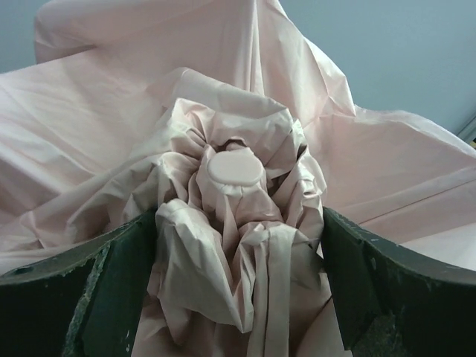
pixel of the round pink cap - (233, 167)
